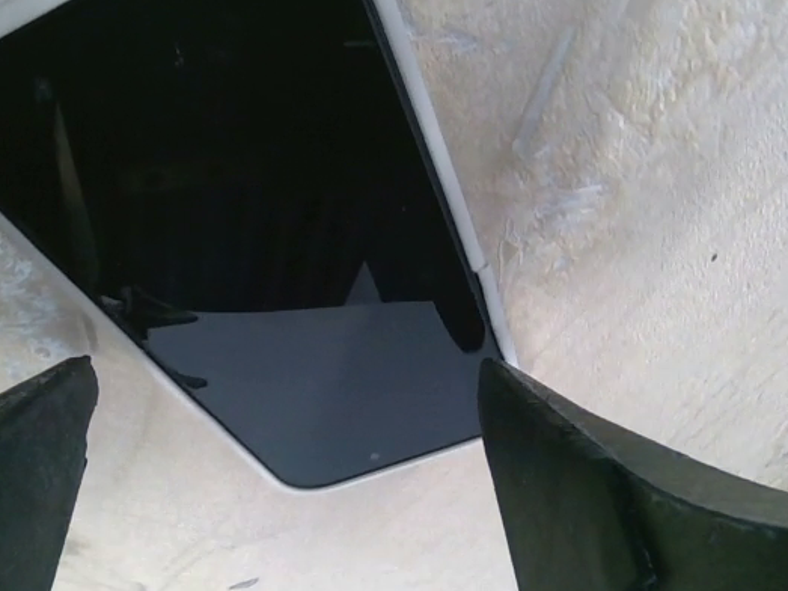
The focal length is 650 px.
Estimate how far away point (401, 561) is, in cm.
26.5
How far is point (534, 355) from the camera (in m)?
0.175
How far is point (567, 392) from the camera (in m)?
0.189
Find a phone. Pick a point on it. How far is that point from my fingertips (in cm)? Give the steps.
Where the fingertips would meet: pixel (285, 371), depth ≈ 14.8 cm
Phone: pixel (171, 104), depth ≈ 10.9 cm
Ahead = object depth - fingertip depth = 10.9 - 14.8 = -3.9 cm
Right of the fingertips ≈ -1.7 cm
Down from the fingertips ≈ -5.1 cm
Total distance = sqrt(ahead^2 + right^2 + down^2) = sqrt((-3.9)^2 + (-1.7)^2 + (-5.1)^2) = 6.6 cm
